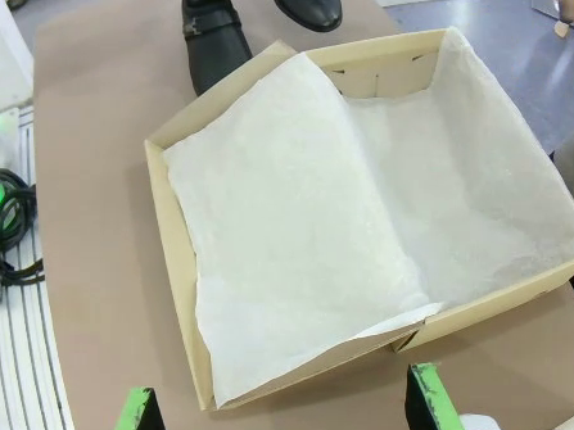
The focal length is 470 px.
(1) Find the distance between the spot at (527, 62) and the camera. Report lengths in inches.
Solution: Roughly 64 in from the viewpoint.
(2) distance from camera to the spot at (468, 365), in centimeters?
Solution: Maybe 44 cm.
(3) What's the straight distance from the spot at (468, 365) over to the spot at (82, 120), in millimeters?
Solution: About 628 mm, straight-line.
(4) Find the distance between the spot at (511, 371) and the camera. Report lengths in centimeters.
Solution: Roughly 43 cm from the viewpoint.
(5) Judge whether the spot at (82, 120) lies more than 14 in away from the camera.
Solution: yes
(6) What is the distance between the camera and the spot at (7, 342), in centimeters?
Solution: I'd say 60 cm.
